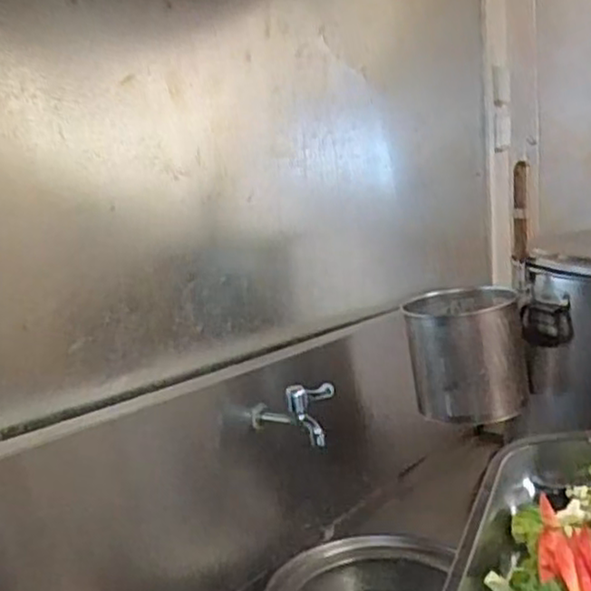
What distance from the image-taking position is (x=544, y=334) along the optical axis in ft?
3.403

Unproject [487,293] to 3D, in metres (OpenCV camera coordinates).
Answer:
(0.316, -0.004, 1.127)

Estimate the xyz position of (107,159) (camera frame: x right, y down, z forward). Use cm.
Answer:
(-25.5, -18.5, 93.5)

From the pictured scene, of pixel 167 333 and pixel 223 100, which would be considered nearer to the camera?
pixel 167 333

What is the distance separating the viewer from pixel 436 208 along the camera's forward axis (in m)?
1.770

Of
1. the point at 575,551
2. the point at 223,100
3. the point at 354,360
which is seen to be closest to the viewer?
the point at 575,551

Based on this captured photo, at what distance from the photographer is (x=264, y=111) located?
1.202 meters

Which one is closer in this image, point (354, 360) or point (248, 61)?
point (248, 61)

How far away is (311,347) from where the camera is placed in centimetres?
120.2

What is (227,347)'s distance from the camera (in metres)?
1.093

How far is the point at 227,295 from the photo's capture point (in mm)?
1098

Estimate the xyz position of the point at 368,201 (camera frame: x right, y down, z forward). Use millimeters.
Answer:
(166, -213, 1554)

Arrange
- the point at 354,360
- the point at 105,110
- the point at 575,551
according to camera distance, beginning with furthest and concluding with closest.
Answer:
the point at 354,360 → the point at 105,110 → the point at 575,551

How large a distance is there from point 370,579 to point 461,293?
0.471 meters

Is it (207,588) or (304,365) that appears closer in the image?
(207,588)

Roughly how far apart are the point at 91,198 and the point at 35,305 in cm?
15.7

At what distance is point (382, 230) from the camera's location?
167.0cm

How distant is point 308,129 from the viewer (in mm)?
1297

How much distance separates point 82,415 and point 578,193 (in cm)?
144.9

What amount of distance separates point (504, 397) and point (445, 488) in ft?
1.701

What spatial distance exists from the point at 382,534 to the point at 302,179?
0.664 meters

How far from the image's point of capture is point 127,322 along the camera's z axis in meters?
0.949

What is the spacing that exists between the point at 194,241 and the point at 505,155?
1132 millimetres
